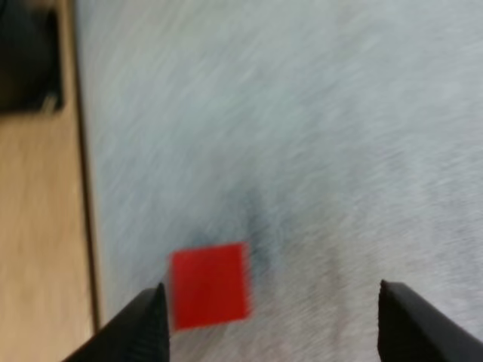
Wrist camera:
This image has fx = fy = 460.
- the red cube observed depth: 0.274 metres.
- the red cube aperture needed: 0.045 metres.
